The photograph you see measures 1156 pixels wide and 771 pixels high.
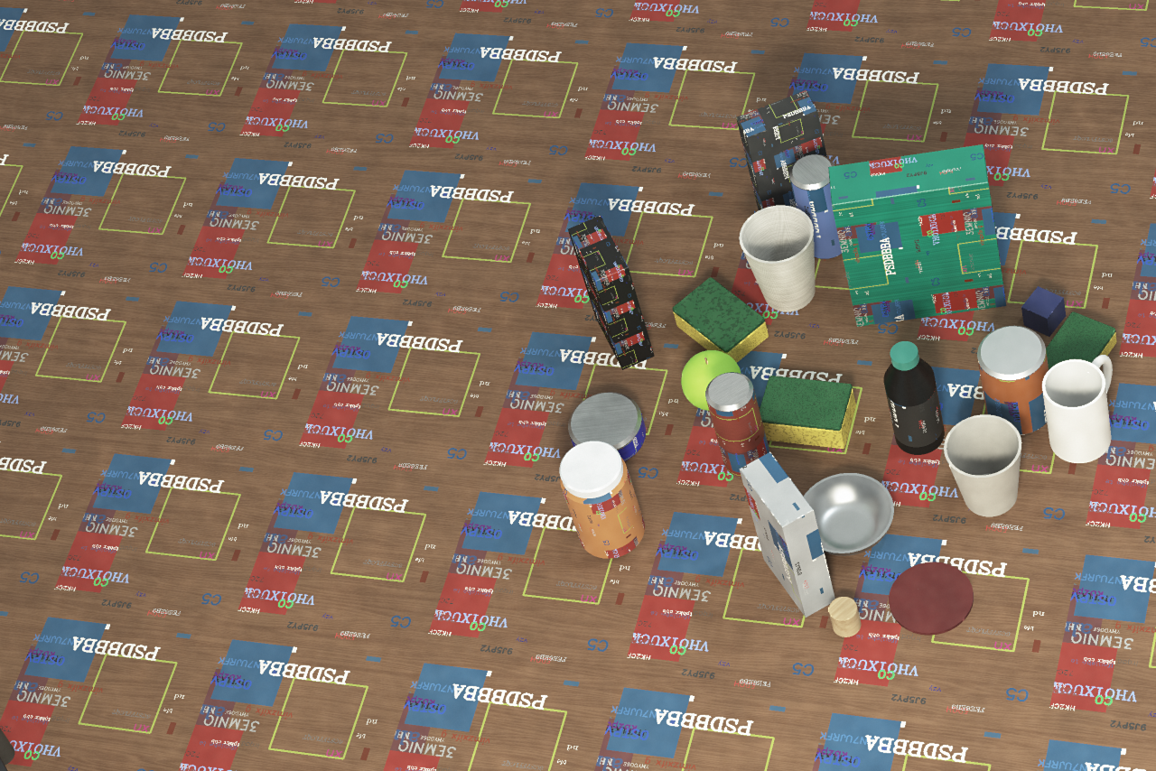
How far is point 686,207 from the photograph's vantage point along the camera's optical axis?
377.7cm

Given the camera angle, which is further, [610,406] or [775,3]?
[775,3]

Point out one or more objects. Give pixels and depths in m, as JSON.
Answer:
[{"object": "cup", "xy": [781, 255], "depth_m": 3.663}]

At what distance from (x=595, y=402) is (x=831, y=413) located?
10.79 inches

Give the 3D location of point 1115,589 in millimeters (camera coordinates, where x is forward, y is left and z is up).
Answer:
(3338, -569, -216)

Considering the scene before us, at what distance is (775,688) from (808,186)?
598mm

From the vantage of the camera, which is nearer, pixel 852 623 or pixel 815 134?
pixel 852 623

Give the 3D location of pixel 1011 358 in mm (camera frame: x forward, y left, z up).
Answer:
(3409, -469, 29)

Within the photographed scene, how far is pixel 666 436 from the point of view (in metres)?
3.577

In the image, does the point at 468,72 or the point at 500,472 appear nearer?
the point at 500,472

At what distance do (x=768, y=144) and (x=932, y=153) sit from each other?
23.4cm

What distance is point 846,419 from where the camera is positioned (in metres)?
3.510

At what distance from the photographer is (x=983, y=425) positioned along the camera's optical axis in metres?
3.402

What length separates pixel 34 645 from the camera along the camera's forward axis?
3576 mm

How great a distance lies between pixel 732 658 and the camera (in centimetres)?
338.1

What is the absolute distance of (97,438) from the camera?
3.742 meters

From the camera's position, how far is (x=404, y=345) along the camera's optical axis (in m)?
3.735

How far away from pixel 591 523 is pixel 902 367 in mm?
377
